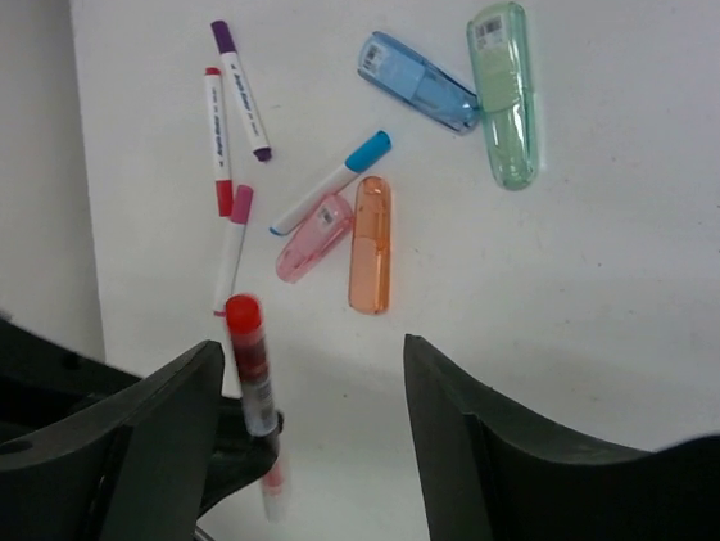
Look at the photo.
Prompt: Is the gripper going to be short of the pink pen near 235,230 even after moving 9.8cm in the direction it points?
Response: yep

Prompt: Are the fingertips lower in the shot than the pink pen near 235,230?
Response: yep

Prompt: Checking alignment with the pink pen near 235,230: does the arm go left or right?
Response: left

